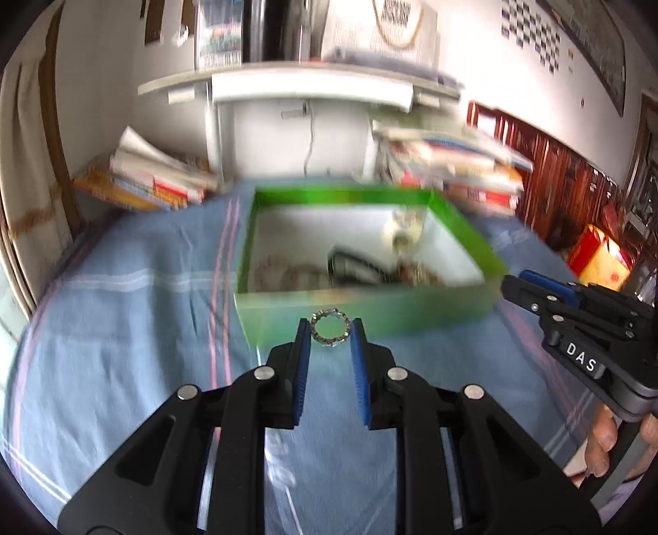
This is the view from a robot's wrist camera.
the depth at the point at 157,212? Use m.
It's 0.397 m away.
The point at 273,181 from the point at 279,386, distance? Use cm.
Around 53.8 cm, point to point.
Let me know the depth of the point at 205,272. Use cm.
About 29.9 cm.
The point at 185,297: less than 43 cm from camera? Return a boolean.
true
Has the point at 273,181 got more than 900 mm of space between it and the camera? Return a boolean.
false
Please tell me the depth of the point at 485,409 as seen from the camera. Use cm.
I'd estimate 5.1 cm.
